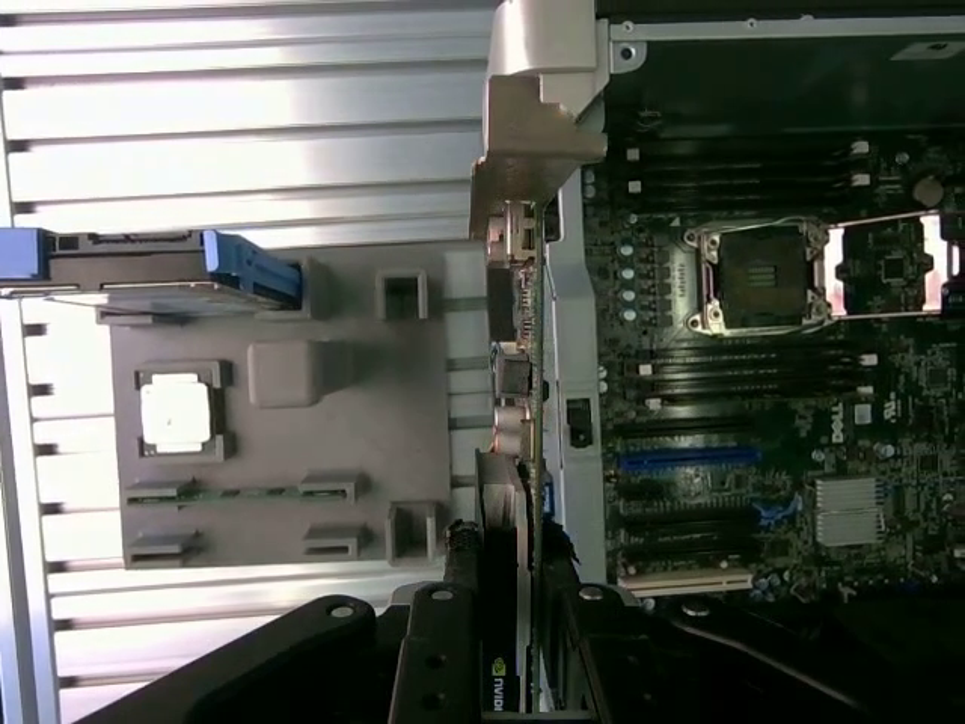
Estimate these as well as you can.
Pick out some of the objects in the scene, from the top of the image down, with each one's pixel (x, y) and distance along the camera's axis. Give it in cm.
- green computer motherboard: [781, 326]; 38.9 cm
- silver heatsink: [848, 510]; 39.2 cm

